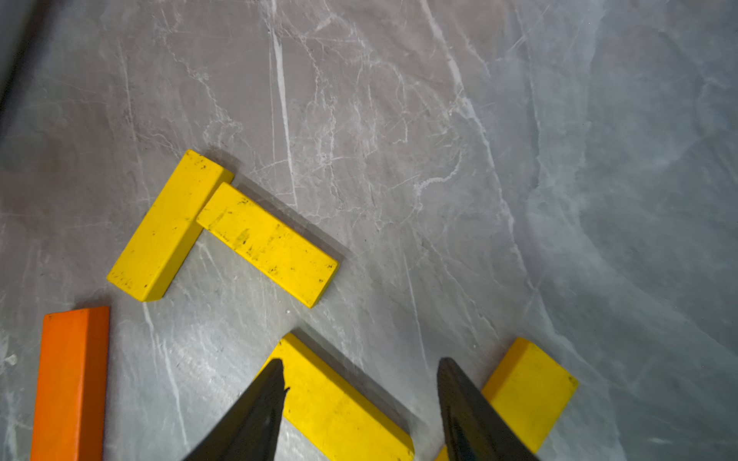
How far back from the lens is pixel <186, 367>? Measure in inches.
The depth is 6.3 inches.
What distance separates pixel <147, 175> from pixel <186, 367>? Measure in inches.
Close to 5.0 inches.
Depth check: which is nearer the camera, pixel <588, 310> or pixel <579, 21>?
pixel <588, 310>
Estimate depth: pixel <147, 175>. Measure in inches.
Its depth is about 7.3 inches.
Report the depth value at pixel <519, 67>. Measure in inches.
Its depth is about 7.4 inches.
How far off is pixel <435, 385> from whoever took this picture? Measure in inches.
It's 6.0 inches away.
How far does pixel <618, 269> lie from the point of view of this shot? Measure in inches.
Close to 6.3 inches.
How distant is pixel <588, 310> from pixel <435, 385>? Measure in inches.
~4.0 inches
